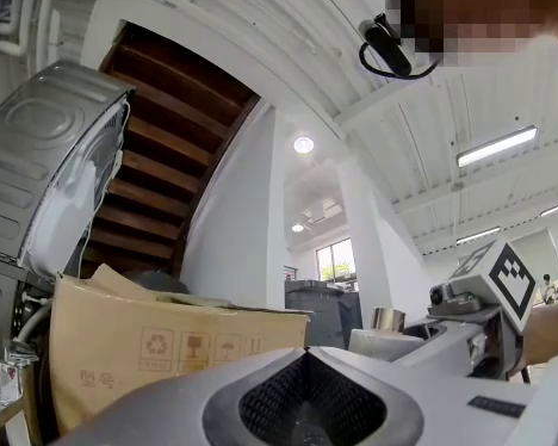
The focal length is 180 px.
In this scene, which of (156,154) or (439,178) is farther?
(439,178)

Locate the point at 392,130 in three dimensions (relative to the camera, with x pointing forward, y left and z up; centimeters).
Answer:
(176.4, -126.1, 112.2)

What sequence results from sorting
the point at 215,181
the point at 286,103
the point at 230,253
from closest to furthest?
the point at 230,253 → the point at 286,103 → the point at 215,181

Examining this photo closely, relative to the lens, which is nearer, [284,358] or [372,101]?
[284,358]

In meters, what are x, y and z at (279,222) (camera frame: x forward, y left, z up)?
(0.895, -0.002, 0.004)

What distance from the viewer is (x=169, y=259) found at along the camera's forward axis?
80.23 inches

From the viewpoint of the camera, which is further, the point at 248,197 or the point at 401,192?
the point at 401,192

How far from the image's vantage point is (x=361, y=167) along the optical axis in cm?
176.7

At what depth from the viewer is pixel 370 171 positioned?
2.06m

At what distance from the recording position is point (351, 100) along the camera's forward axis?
5.228 ft

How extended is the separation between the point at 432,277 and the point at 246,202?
573.1 cm

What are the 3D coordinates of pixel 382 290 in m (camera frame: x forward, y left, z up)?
(1.073, -0.724, -0.462)

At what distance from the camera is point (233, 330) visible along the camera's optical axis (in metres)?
0.30

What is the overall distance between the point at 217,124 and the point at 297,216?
250.0 centimetres

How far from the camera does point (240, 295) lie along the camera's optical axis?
0.83m

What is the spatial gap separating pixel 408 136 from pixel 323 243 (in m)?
2.83

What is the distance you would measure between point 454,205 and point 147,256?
4.98 meters

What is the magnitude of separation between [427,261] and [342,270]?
122.27 inches

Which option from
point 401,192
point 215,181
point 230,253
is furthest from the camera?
point 401,192

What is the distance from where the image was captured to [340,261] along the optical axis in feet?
12.64

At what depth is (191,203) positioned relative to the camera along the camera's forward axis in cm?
184.6

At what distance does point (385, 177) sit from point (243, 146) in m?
1.99

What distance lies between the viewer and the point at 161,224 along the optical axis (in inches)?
73.40
